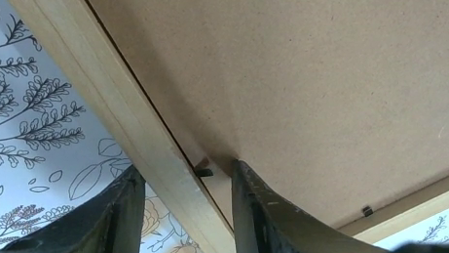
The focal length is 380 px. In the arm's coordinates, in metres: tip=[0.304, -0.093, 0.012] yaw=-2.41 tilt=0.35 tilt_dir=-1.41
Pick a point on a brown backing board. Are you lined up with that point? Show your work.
Brown backing board: at (304, 28)
Going straight down, the gripper lands at: (186, 170)
Gap right in the image ≈ 0.040 m
Gap up in the image ≈ 0.055 m
Image right, in the arm's axes = (cos(yaw), sin(yaw)) = (cos(-2.41), sin(-2.41)) = (-0.744, -0.668)
Image up, in the arm's axes = (-sin(yaw), cos(yaw)) = (0.668, -0.744)
Move = gap right × image right + gap up × image up = 0.040 × (-0.744, -0.668) + 0.055 × (0.668, -0.744) = (0.007, -0.068) m
Target = tip + move = (0.304, -0.093) + (0.007, -0.068) = (0.311, -0.161) m
Length of the move = √(0.007² + (-0.068)²) = 0.068 m
Lined up (within 0.02 m)? 0.068 ≥ 0.02, so no
